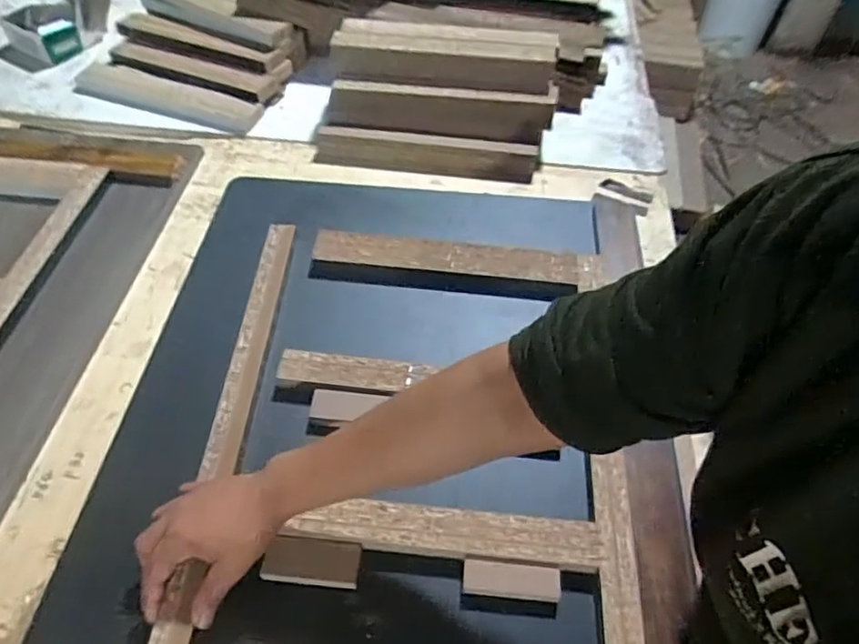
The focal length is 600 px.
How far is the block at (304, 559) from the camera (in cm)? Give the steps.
Edge pixels: (263, 556), (359, 567)
Actual size ≈ 8.2 cm
Size in pixels = √((359 - 263)² + (567 - 556)²) = 97 px
Depth = focal length · actual size / size in pixels = 600 · 8.2 / 97 = 50.7 cm
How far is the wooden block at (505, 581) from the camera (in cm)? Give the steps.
Edge pixels: (462, 576), (560, 586)
Actual size ≈ 8.3 cm
Size in pixels = √((560 - 462)² + (586 - 576)²) = 99 px
Depth = focal length · actual size / size in pixels = 600 · 8.3 / 99 = 50.3 cm
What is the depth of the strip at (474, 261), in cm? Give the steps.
Edge pixels: (313, 245), (599, 272)
Actual size ≈ 33.9 cm
Size in pixels = √((599 - 313)² + (272 - 245)²) = 287 px
Depth = focal length · actual size / size in pixels = 600 · 33.9 / 287 = 70.9 cm
